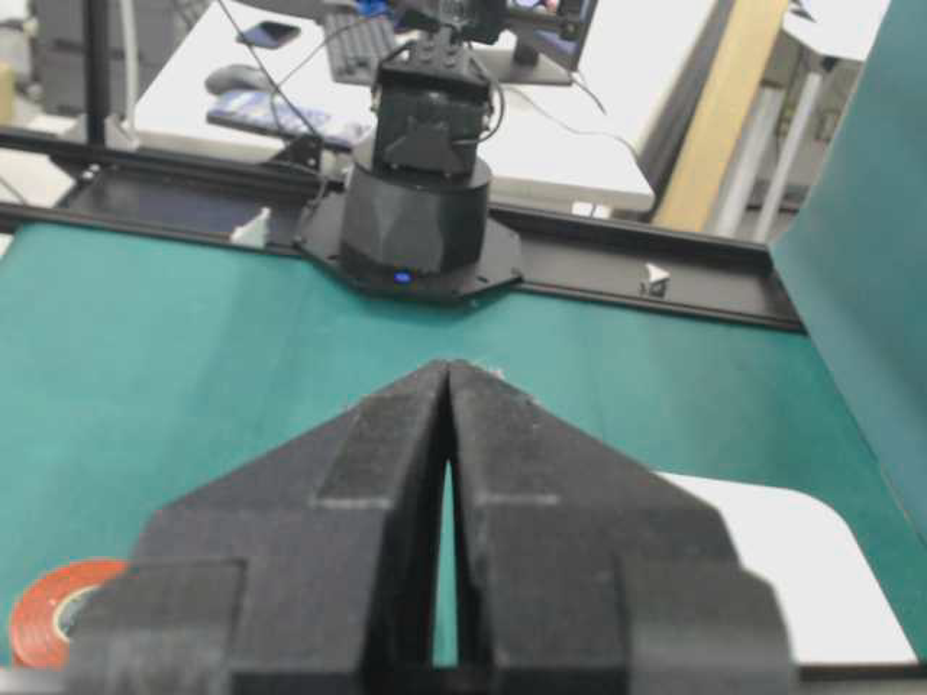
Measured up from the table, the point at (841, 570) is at 3.3 cm.
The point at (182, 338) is 0.0 cm above the table.
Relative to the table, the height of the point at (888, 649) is 3.6 cm.
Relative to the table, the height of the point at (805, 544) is 2.1 cm.
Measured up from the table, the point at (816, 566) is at 1.8 cm.
